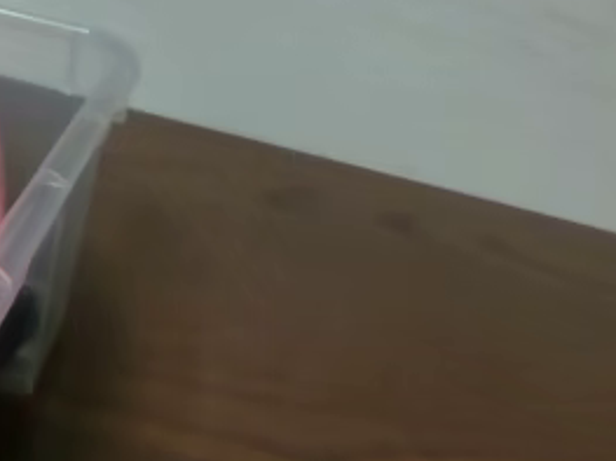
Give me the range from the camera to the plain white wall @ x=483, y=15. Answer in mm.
566 mm.

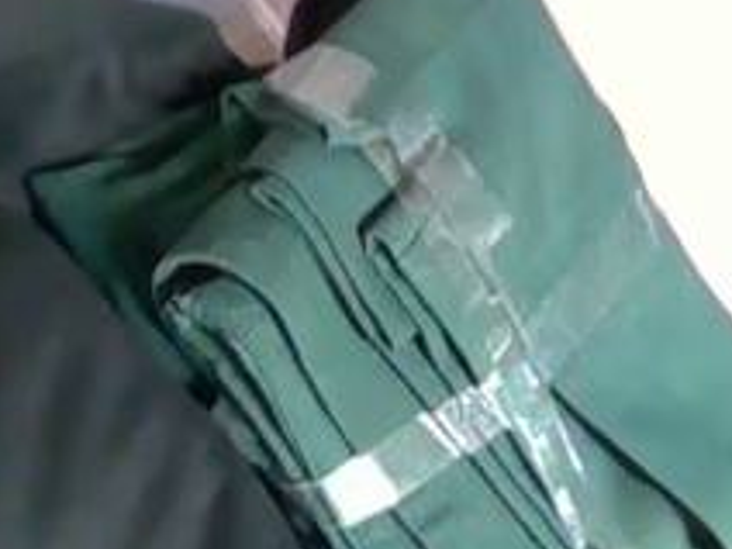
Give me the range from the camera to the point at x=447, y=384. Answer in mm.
243 mm.

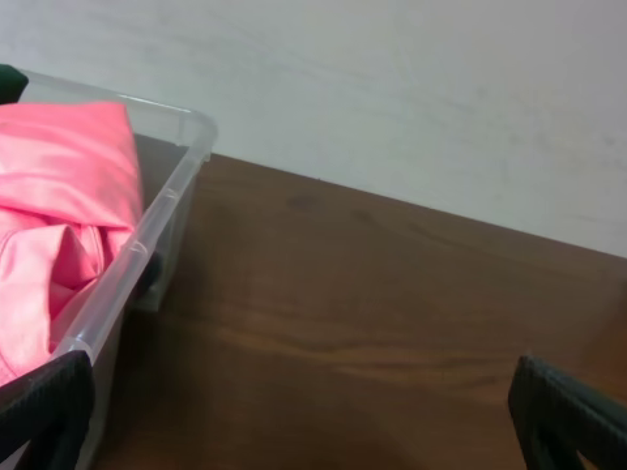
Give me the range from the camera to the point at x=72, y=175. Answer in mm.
194 mm.

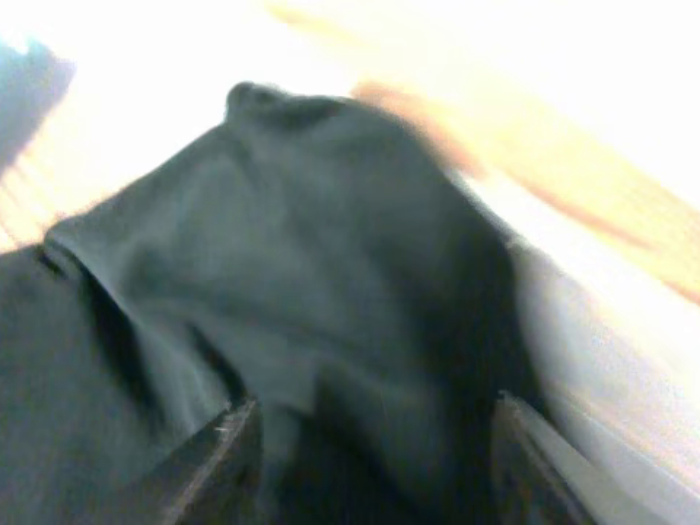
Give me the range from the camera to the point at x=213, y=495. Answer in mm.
70 mm.

